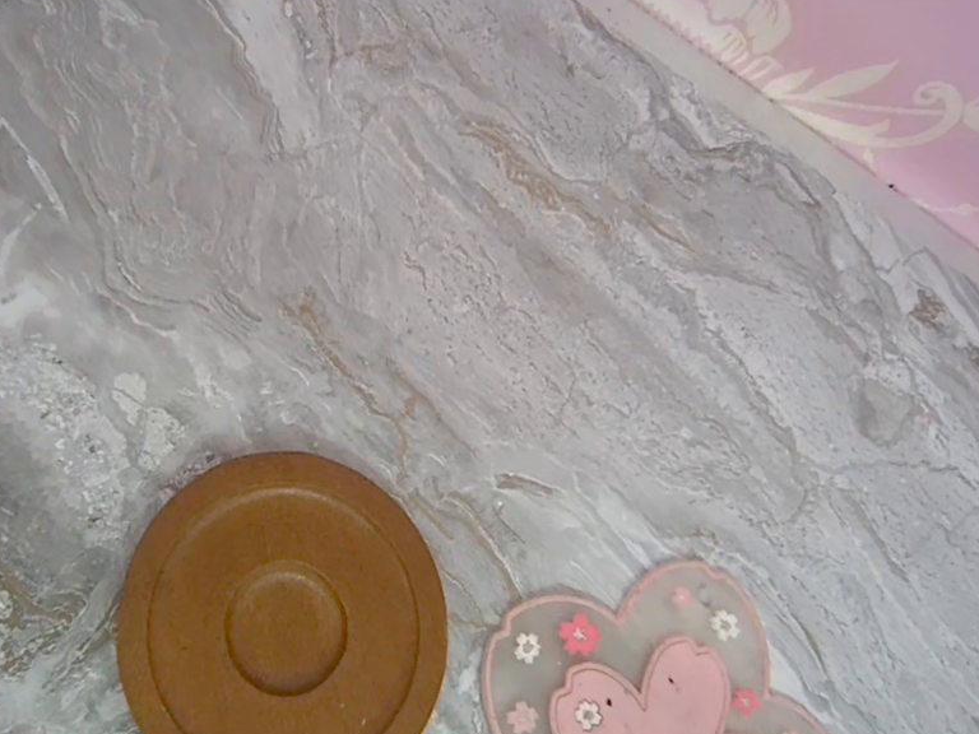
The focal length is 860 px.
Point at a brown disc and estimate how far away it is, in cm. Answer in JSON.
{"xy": [281, 623], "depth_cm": 28.4}
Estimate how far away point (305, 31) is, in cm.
34.8
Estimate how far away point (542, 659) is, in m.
0.309
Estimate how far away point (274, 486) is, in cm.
29.0
